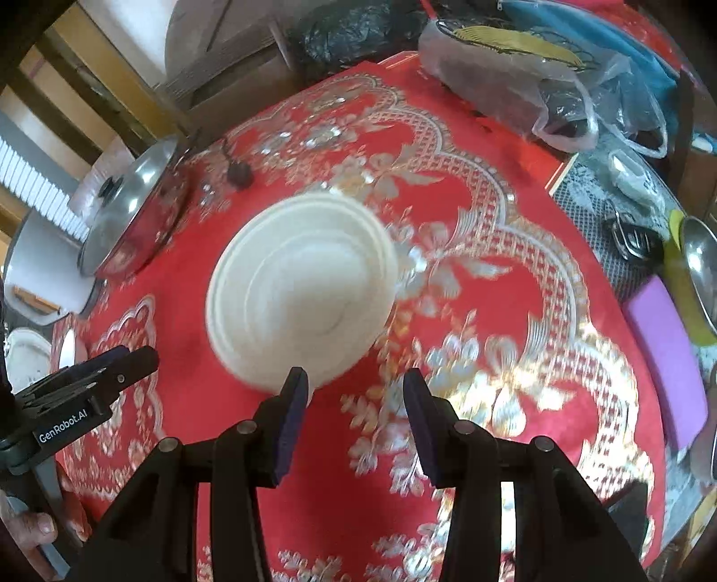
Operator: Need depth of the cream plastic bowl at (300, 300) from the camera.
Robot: Approximately 8.8in.
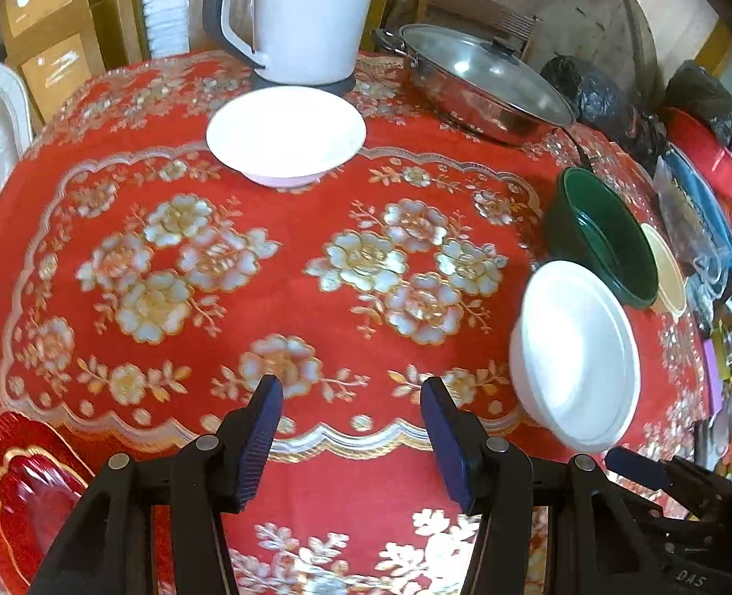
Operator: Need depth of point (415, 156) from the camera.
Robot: Approximately 12.0in.
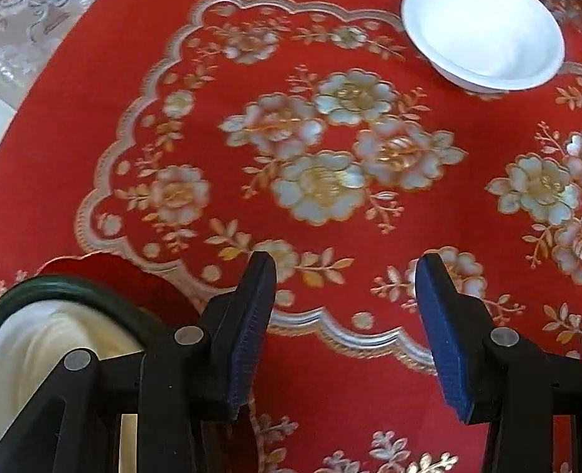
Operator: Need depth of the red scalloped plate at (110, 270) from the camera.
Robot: Approximately 8.5in.
